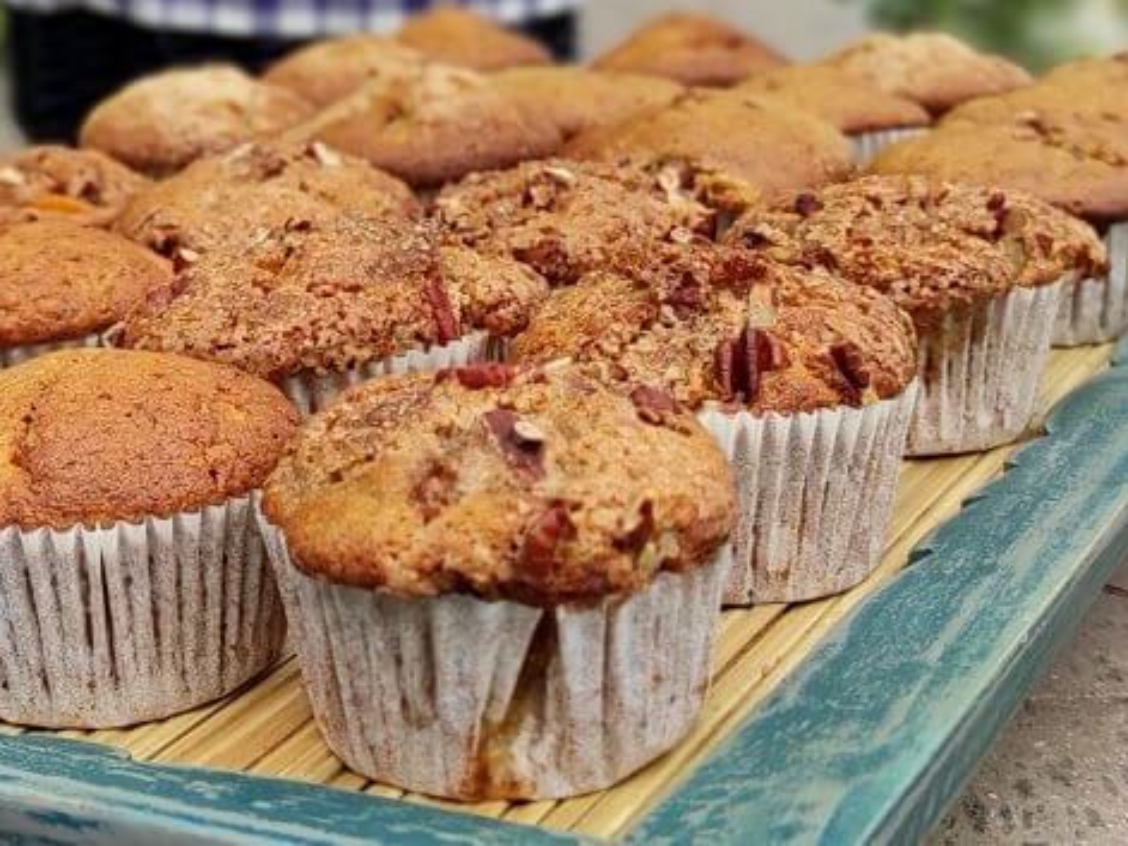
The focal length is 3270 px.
quick check: the spot at pixel (1050, 245) or the muffin seen at (499, 576) closer to cam? Reply in plain English.
=> The muffin seen at (499, 576), by the look of it.
Is the golden brown muffin seen at (504, 487) less than 44 inches away from where the picture was taken? Answer yes or no.
=> yes
distance camera the spot at pixel (647, 312)
Reply in plain English.
=> Maybe 26.4 inches.
Compute the norm of the vector from the muffin seen at (499, 576) to the golden brown muffin seen at (504, 487). Reply in plain English.
=> They're about 0.7 inches apart.
Tell me the distance between the spot at pixel (461, 631) and the spot at pixel (250, 624). Reply in plain English.
=> The distance is about 2.4 inches.
Estimate the camera's range to the spot at pixel (250, 624). Reply in plain English.
=> Depth: 25.1 inches.
How distant is the spot at pixel (1050, 245) from the spot at pixel (647, 312)? Reply in plain English.
=> They're about 4.4 inches apart.
